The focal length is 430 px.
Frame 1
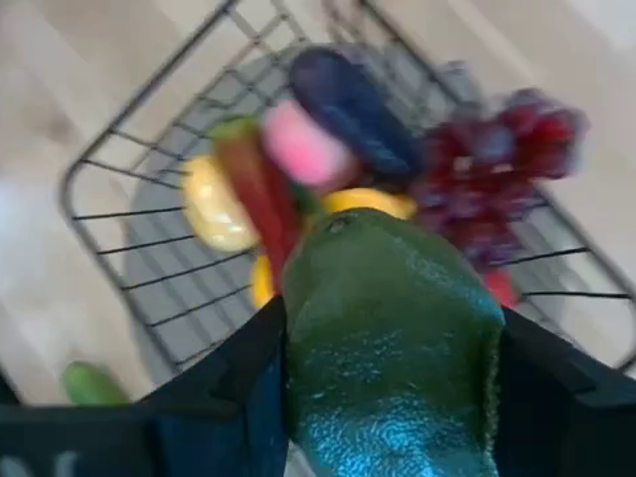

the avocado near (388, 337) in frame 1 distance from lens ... 78 mm
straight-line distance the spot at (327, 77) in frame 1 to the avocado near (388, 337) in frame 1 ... 203 mm
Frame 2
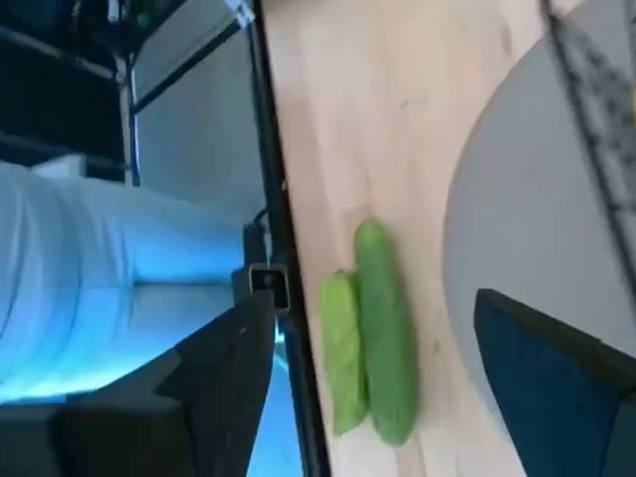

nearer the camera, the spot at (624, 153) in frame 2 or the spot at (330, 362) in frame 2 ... the spot at (624, 153) in frame 2
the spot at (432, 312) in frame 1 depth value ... 79 mm
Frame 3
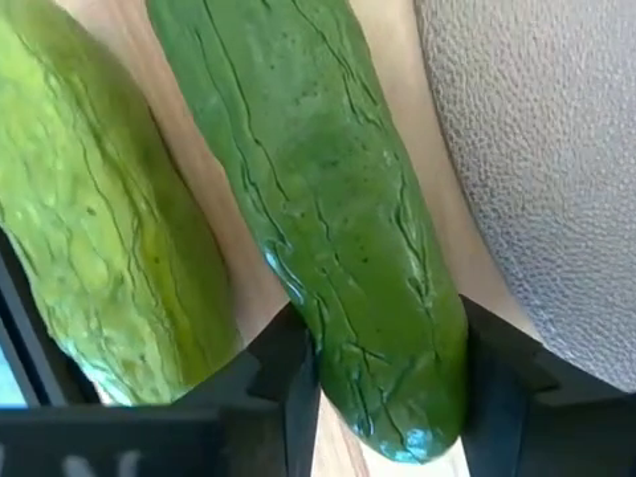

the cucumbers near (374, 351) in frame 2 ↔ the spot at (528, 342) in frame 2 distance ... 233 mm
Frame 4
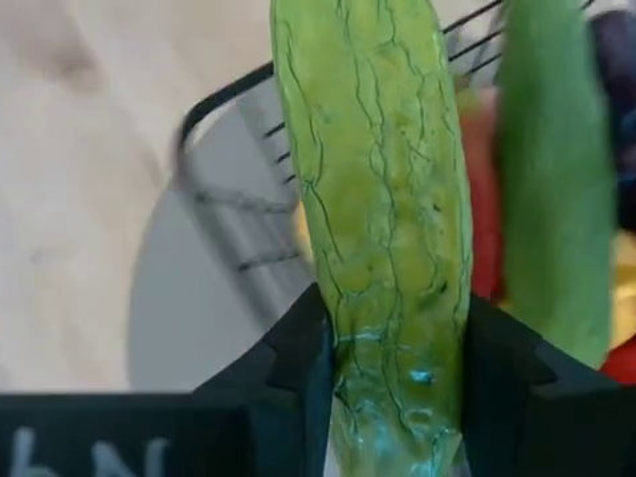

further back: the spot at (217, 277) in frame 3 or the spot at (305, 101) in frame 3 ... the spot at (217, 277) in frame 3
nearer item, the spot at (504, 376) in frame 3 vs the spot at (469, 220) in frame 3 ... the spot at (504, 376) in frame 3
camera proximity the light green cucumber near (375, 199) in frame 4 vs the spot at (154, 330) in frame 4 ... the light green cucumber near (375, 199) in frame 4
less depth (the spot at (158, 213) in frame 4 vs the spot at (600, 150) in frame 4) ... the spot at (600, 150) in frame 4
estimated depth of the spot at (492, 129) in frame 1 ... 173 mm
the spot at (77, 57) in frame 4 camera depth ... 281 mm
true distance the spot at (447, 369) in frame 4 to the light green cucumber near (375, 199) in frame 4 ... 36 mm
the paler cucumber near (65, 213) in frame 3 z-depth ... 90 mm
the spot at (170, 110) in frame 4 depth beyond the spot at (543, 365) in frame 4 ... 210 mm
